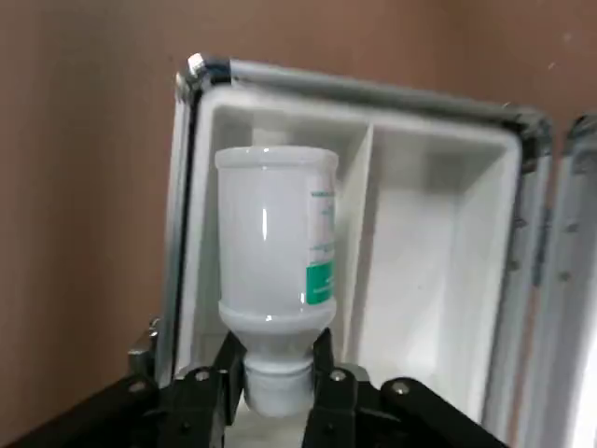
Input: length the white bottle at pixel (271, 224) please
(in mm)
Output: About 98 mm.
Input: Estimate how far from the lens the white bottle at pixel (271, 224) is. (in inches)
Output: About 4.8 in.
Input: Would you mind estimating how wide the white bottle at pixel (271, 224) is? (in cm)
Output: About 4.3 cm.
